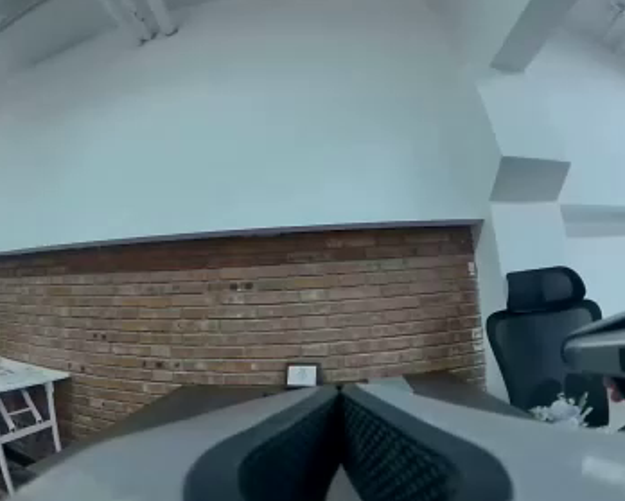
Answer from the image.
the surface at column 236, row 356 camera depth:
111.2 centimetres
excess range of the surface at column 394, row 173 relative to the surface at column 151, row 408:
31.3 centimetres
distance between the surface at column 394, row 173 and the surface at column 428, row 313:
63.0 centimetres
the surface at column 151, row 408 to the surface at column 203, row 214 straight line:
76.3 centimetres
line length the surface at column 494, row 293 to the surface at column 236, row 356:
113.2 centimetres
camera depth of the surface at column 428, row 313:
111.3 centimetres
